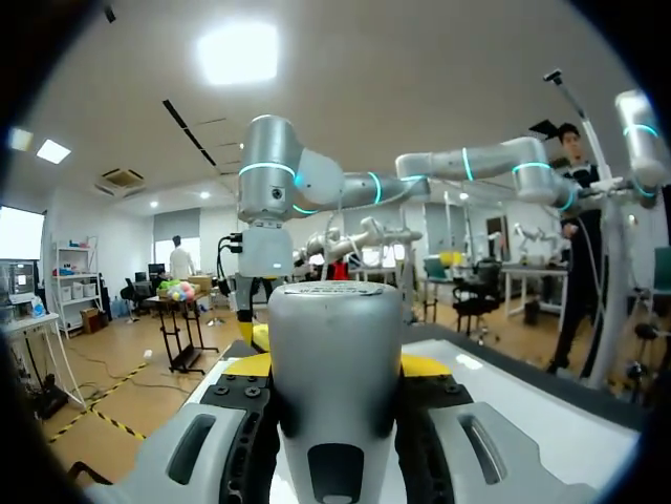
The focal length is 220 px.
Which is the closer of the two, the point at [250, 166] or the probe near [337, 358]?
Looks like the probe near [337, 358].

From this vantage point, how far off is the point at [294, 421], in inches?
Roughly 2.7 in from the viewpoint.

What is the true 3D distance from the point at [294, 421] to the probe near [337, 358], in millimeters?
I get 36 mm.

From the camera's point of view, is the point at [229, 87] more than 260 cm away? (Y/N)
N.

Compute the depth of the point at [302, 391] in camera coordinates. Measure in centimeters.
6.6 cm from the camera.

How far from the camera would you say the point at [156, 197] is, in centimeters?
It's about 340.2 cm away.

